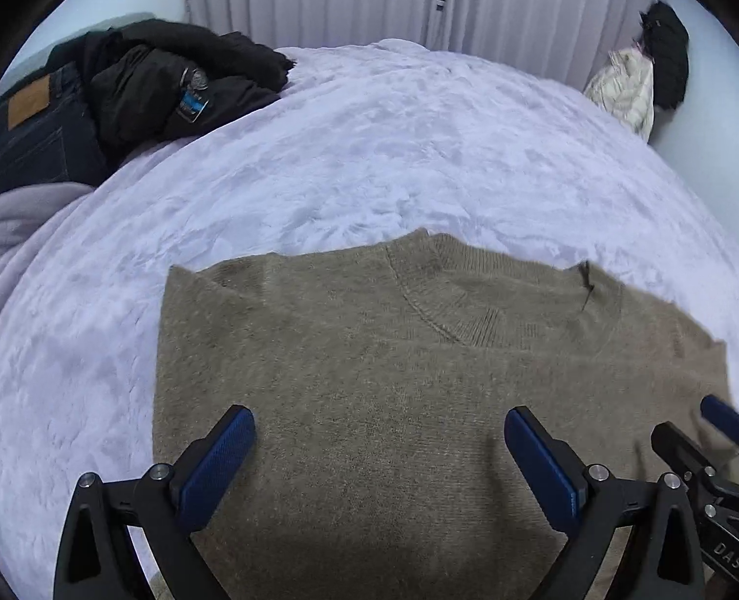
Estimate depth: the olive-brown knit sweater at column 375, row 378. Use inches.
The range from the camera to the olive-brown knit sweater at column 375, row 378 is 5 inches.
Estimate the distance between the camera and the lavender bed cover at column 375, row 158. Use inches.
The z-distance from the camera to the lavender bed cover at column 375, row 158 is 10 inches.
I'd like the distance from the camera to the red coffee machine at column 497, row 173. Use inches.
I don't see any red coffee machine in this image.
